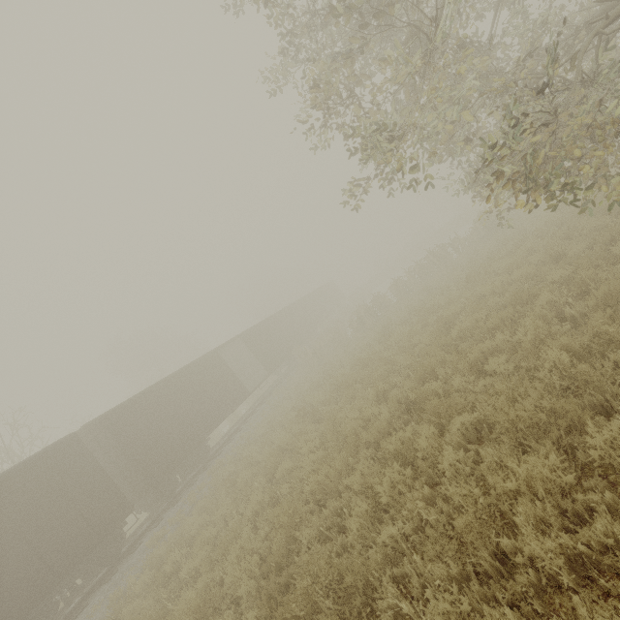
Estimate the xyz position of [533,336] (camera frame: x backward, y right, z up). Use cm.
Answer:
(-551, 397, -47)

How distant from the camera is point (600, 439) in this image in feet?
10.4

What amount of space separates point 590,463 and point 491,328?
4.56 metres

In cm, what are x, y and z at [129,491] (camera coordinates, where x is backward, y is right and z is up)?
(-1304, -760, -764)

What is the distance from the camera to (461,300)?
11445 millimetres

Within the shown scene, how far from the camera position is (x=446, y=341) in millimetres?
8461

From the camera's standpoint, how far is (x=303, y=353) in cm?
2214

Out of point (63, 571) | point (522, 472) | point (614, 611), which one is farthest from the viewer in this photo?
point (63, 571)

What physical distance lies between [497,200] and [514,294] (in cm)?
232

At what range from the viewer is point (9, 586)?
27.7 feet

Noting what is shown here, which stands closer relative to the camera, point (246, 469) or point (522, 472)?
point (522, 472)

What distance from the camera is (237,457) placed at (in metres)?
14.2

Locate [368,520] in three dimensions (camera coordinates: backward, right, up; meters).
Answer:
(-4.80, 0.91, -3.27)

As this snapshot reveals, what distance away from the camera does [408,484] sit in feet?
16.7

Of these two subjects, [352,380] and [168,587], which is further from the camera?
[352,380]

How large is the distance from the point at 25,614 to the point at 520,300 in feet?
50.4

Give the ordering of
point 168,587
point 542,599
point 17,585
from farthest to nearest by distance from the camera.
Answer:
point 17,585 > point 168,587 > point 542,599

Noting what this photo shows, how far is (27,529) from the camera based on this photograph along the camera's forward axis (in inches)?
366

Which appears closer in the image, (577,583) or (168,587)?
(577,583)

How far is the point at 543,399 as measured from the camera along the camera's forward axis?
4.18 meters

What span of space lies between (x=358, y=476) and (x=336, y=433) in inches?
121

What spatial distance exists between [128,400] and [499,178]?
50.5 ft
